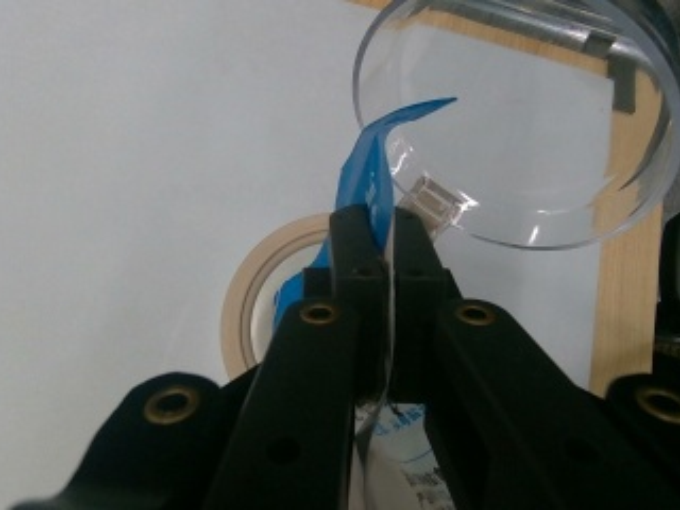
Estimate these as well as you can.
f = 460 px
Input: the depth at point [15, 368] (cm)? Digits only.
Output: 22.3
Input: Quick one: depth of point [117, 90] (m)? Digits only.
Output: 0.261
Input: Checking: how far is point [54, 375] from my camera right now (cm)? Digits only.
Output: 22.5
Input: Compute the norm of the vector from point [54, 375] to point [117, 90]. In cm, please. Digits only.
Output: 15.8
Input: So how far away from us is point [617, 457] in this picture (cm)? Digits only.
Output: 5.1
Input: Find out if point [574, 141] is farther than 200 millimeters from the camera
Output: Yes.
